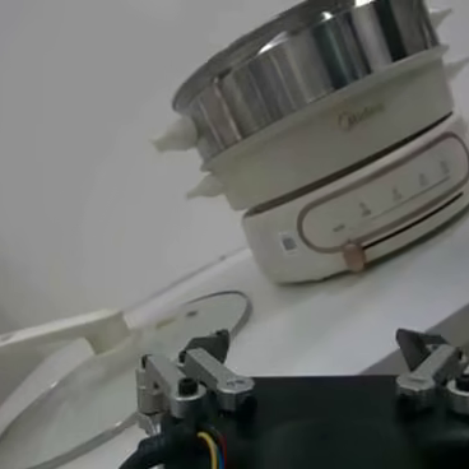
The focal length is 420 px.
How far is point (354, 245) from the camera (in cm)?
36.8
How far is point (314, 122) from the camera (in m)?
0.358
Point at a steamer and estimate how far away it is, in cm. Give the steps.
Pixel: (314, 57)
Endpoints: (266, 23), (395, 250)
Apparent size = √((395 − 266)² + (250 − 23)²) = 261 px
Actual size ≈ 22.2 cm
Distance from the camera = focal length × actual size / apparent size = 420 × 22.2 / 261 = 35.7 cm
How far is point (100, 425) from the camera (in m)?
0.333
